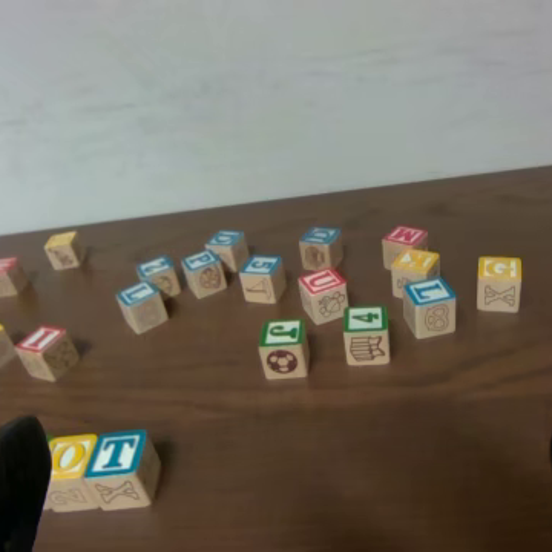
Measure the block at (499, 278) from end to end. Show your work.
Real size ≈ 4.0 cm
Opposite edges: (498, 312), (501, 258)
Size in pixels = √((501 - 498)² + (312 - 258)²) = 54 px
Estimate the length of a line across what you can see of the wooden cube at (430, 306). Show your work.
Real size ≈ 4.1 cm
Opposite edges: (430, 279), (430, 336)
Size in pixels = 336 - 279 = 57 px
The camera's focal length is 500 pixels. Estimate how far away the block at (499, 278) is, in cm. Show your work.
Distance = focal length × real size / size in pixels = 500 × 4.0 / 54 = 37.0 cm
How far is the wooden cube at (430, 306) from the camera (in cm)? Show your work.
Distance = focal length × real size / size in pixels = 500 × 4.1 / 57 = 36.0 cm
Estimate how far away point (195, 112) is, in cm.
57.1
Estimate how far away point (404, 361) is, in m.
0.347
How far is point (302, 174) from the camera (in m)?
0.603
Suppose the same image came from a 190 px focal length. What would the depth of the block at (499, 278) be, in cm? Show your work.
Distance = focal length × real size / size in pixels = 190 × 4.0 / 54 = 14.1 cm
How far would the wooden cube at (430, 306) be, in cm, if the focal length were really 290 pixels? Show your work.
Distance = focal length × real size / size in pixels = 290 × 4.1 / 57 = 20.9 cm
